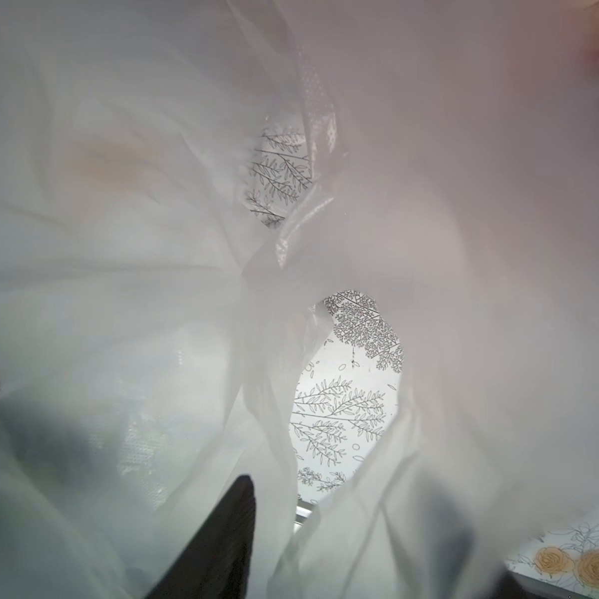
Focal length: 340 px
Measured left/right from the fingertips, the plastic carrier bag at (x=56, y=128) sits 235 mm to the left.
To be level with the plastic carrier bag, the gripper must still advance 248 mm.
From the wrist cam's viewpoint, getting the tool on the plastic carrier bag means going up.
